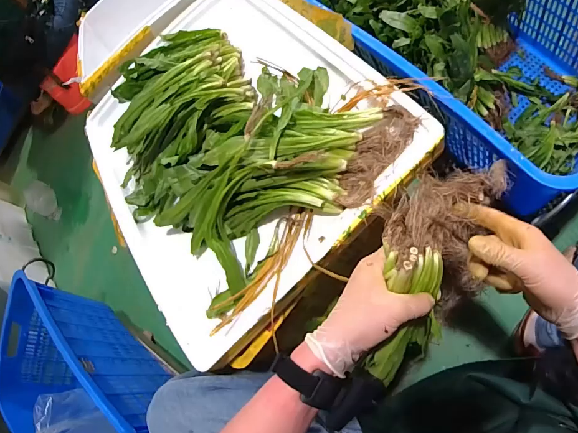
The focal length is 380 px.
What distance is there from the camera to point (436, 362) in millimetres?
672

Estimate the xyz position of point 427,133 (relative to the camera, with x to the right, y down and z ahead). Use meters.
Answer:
(0.163, -0.101, 0.430)

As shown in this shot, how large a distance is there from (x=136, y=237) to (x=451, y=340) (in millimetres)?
604

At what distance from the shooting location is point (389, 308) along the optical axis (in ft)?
1.051

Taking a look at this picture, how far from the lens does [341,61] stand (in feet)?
1.675

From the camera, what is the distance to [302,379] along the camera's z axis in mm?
323

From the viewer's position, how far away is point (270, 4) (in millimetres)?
605

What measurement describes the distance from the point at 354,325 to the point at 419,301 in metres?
0.066

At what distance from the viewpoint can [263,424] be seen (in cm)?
30.3

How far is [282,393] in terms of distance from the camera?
31.9 centimetres

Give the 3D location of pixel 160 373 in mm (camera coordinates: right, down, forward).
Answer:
(-307, 335, 768)

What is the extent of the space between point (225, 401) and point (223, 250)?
0.190 metres

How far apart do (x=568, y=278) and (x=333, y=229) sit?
0.268m

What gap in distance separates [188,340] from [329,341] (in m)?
0.259

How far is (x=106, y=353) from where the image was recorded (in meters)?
0.707

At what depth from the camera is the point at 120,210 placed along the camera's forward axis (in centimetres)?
61.7

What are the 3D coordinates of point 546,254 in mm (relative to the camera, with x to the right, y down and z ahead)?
(220, 35, 276)
